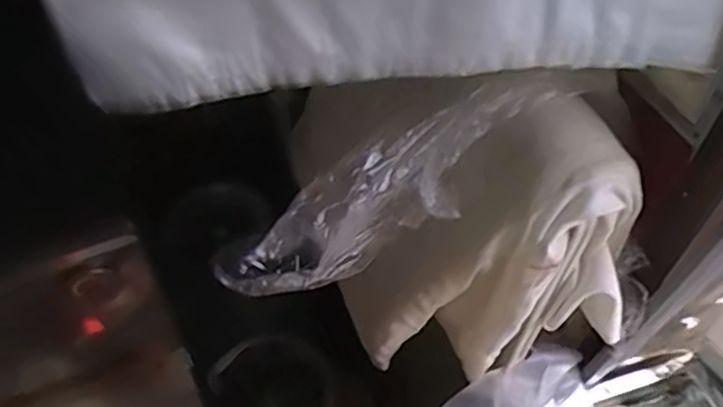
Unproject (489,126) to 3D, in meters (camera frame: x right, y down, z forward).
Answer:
(0.090, -0.054, 0.447)

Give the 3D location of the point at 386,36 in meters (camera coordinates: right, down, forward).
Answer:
(0.009, -0.063, 0.237)

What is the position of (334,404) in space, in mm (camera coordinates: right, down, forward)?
(-43, 322, 1015)

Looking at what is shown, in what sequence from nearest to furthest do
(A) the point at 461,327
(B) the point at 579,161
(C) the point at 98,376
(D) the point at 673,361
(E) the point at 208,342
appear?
(B) the point at 579,161 < (A) the point at 461,327 < (D) the point at 673,361 < (C) the point at 98,376 < (E) the point at 208,342

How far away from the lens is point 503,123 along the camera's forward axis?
1.458ft

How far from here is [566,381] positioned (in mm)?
655

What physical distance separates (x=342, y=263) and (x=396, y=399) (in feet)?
2.05

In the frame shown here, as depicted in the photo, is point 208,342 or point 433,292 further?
point 208,342

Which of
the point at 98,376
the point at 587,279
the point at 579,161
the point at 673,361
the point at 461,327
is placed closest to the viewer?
the point at 579,161

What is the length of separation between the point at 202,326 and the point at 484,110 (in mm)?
597

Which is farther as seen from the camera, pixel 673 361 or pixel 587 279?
pixel 673 361

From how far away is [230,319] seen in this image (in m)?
0.91

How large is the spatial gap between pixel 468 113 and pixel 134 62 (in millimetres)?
282

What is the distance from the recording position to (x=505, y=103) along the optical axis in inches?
17.36

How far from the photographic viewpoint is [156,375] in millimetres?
781

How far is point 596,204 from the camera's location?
0.43 meters

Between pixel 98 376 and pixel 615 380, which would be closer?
pixel 615 380

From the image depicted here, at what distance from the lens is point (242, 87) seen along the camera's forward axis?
9.53 inches

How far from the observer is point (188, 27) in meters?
0.22

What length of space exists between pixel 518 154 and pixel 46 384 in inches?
23.77

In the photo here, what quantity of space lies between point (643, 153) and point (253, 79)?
1.239ft

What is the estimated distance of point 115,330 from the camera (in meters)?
0.74

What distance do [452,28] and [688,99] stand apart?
0.977 feet
